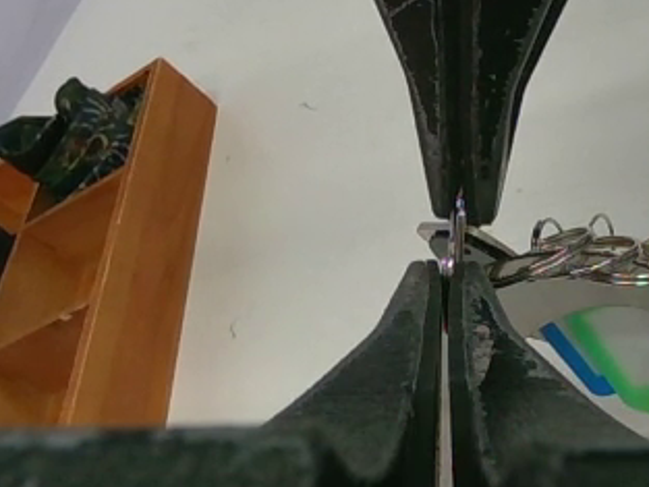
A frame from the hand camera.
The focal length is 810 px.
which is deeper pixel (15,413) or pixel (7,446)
Pixel (15,413) is further away.
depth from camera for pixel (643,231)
Around 27.0 centimeters.
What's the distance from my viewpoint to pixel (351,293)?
Looks like 35.1 centimeters.
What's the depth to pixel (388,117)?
I'd estimate 40.0 centimeters.
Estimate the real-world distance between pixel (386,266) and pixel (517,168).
About 6.9 centimeters apart.
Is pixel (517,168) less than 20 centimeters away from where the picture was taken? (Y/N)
N
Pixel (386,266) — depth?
34.6 centimeters from the camera.
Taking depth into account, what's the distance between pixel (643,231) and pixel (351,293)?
About 13.0 centimeters.
